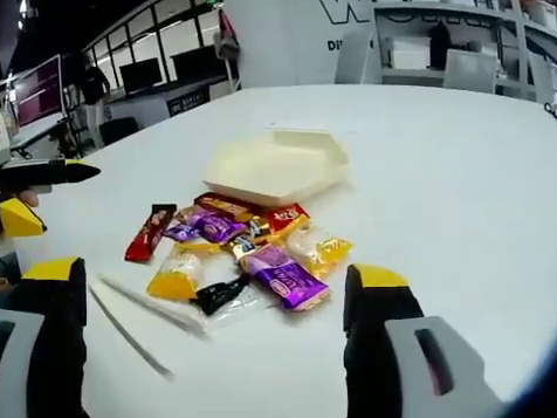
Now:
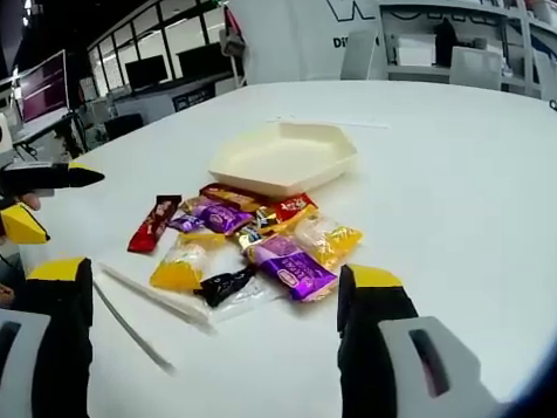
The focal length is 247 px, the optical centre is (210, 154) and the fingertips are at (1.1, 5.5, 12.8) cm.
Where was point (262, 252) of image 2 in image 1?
[255, 262]
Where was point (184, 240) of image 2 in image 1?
[179, 250]
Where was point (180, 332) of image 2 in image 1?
[177, 339]
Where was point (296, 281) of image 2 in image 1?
[288, 291]
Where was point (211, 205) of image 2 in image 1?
[205, 215]
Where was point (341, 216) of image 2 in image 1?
[332, 226]
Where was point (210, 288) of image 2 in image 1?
[205, 297]
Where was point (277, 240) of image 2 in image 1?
[270, 250]
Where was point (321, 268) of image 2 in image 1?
[312, 278]
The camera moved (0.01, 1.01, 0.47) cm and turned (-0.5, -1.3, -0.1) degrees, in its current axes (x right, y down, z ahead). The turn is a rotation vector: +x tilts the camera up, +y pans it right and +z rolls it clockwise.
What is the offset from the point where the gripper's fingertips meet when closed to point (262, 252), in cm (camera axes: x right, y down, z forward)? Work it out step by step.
In image 1: (255, 262)
Lens distortion: small
Corrected for the turn = (255, 262) rotated by (0.5, 1.3, 0.1) degrees = (260, 260)
Disparity in y = 260 - 252 = 8 px, too small to triangulate
Depth ~ 18.8 cm
Right of the camera ~ 4.2 cm
Down from the camera ~ 8.0 cm
Offset = (right, down, depth) - fingertips = (4.2, 8.0, 18.8) - (1.1, 5.5, 12.8) = (3.1, 2.5, 6.0) cm
Would closing now pinch that exact spot? no
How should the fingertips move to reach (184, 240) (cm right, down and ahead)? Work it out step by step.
In image 1: (179, 250)
Lens distortion: small
Corrected for the turn = (179, 250) rotated by (0.5, 1.3, 0.1) degrees = (185, 247)
Disparity in y = 247 - 240 = 7 px, too small to triangulate
Depth ~ 23.8 cm
Right of the camera ~ -2.7 cm
Down from the camera ~ 8.6 cm
Offset = (right, down, depth) - fingertips = (-2.7, 8.6, 23.8) - (1.1, 5.5, 12.8) = (-3.8, 3.1, 11.0) cm
Would closing now pinch that exact spot? no
